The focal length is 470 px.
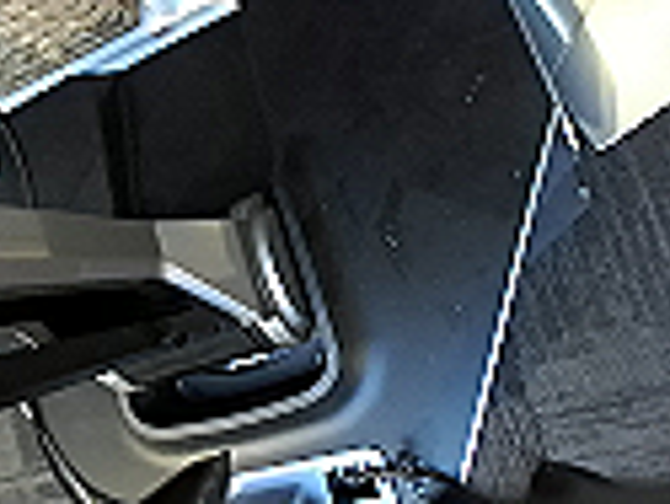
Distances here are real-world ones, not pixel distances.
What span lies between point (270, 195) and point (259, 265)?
0.08 meters

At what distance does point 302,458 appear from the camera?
0.39 metres

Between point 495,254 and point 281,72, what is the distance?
0.848ft

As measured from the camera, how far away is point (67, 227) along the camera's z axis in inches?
7.73

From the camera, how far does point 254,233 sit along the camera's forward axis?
0.34m

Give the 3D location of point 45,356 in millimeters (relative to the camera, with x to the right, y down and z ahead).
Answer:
(-116, 42, 179)

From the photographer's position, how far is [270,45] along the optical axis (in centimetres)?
45.4

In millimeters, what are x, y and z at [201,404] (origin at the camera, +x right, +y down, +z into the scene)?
(-130, 148, 443)

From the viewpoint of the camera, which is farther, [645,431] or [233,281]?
[645,431]

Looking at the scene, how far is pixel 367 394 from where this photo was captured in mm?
380

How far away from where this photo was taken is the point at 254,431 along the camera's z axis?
39.1 centimetres

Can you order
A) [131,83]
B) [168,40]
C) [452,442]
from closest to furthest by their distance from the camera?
[452,442]
[131,83]
[168,40]

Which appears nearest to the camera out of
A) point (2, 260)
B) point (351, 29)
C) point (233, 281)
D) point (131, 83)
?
point (2, 260)

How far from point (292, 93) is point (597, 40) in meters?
0.28

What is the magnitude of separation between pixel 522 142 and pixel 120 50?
2.063ft

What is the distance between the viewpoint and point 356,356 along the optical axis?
0.39m

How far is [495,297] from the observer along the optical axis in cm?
36.9

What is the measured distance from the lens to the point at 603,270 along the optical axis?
628 millimetres

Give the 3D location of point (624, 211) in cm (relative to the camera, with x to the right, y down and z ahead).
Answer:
(37.0, -5.1, 62.4)

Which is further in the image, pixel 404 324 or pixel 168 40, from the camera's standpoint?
pixel 168 40

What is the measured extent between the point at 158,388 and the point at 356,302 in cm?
21.5

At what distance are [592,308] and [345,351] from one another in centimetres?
40.5

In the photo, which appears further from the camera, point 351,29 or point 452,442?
point 351,29
